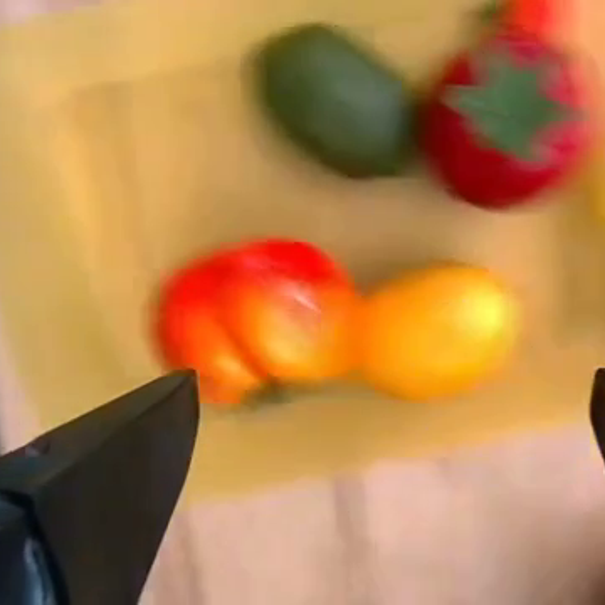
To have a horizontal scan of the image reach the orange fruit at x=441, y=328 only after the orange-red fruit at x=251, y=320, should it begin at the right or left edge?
left
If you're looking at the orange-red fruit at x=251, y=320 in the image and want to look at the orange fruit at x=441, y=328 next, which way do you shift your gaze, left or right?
right
